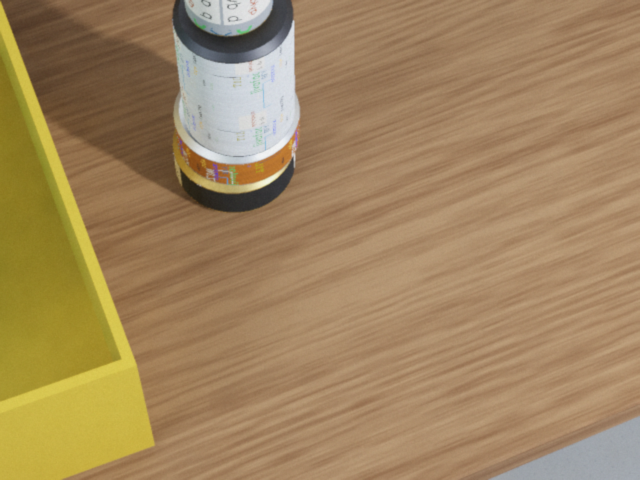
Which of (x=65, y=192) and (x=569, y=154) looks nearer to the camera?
(x=65, y=192)

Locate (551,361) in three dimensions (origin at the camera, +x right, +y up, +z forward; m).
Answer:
(0.153, -0.080, 0.986)

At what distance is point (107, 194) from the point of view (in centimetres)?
104.7

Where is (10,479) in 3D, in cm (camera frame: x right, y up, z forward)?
(-19.0, -14.7, 91.1)

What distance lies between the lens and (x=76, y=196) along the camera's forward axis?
1046 millimetres

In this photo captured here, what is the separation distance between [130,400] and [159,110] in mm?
275

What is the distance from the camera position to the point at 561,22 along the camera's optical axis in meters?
1.13

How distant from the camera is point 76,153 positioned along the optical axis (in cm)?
106.4

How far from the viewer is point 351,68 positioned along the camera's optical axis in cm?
110.4

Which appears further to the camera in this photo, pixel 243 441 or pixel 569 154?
pixel 569 154

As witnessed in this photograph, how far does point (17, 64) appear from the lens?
3.131 feet

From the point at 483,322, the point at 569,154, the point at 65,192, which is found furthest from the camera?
the point at 569,154

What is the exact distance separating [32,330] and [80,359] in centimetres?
4.0

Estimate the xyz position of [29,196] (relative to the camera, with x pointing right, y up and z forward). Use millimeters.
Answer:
(-203, 30, 1042)

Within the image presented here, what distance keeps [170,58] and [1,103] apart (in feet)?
0.42

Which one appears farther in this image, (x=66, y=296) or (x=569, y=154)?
(x=569, y=154)

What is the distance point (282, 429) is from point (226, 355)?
65 millimetres

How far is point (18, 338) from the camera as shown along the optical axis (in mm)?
987

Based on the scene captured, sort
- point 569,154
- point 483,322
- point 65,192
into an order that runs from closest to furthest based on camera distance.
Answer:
point 65,192
point 483,322
point 569,154

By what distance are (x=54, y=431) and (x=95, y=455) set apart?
0.06 meters

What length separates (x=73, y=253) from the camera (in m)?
1.02

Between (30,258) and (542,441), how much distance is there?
1.199 ft

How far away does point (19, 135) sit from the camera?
1.07 meters
